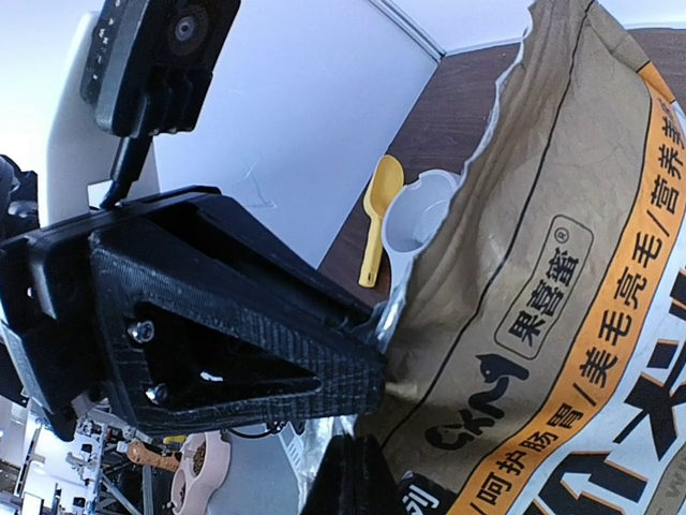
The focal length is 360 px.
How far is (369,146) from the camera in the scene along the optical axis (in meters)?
0.769

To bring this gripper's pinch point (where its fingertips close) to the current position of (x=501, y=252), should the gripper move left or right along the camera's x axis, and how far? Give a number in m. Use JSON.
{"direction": "right", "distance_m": 0.038}

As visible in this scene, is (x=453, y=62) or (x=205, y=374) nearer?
(x=205, y=374)

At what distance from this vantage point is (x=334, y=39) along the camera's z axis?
2.246 feet

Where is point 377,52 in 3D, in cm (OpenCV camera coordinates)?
(6.6, -45.1, 72.4)

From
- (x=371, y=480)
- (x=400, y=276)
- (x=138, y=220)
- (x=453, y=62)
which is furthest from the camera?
(x=453, y=62)

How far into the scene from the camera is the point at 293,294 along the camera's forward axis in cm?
10.5

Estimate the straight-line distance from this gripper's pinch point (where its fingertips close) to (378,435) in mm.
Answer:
9

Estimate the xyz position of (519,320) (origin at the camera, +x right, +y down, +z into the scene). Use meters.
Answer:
(0.046, 0.018, 0.090)

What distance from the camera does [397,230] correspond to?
0.532 meters

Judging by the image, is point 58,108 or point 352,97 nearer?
point 58,108

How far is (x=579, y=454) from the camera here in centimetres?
9.6

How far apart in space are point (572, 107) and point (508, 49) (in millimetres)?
620

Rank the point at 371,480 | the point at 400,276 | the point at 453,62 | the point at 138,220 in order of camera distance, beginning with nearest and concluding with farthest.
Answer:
the point at 371,480
the point at 138,220
the point at 400,276
the point at 453,62

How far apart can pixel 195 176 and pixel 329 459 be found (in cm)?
67.7

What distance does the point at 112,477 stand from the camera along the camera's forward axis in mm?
2599

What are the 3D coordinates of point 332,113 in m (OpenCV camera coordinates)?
(-0.032, -0.296, 0.724)

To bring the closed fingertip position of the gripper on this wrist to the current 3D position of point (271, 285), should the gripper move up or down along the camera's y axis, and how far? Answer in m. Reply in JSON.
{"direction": "up", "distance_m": 0.045}

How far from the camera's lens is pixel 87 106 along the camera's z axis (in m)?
0.087

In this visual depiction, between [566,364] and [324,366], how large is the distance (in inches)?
2.79

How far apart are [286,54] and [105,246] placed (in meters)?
0.713

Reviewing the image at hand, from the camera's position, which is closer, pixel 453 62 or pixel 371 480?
pixel 371 480

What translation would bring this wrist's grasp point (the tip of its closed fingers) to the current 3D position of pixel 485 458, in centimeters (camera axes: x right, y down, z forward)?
(4.3, 1.2, 0.9)

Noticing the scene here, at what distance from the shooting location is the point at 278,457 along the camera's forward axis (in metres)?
0.566

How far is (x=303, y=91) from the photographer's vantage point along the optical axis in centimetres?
69.2

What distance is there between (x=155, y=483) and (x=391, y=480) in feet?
13.538

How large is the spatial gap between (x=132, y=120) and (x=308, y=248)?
27.43 inches
